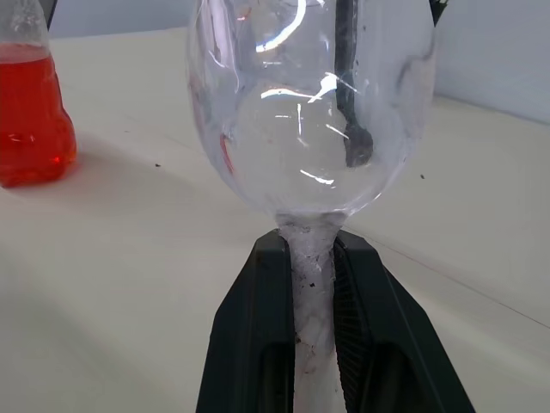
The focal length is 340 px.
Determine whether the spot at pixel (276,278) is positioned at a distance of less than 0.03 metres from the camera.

no

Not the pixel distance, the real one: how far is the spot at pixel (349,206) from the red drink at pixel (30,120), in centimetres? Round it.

~22 centimetres

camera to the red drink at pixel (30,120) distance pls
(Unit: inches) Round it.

~8 inches

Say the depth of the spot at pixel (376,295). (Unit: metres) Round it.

~0.07 metres

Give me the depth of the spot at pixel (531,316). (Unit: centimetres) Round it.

~18 centimetres

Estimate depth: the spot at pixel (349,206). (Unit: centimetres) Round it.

~9 centimetres

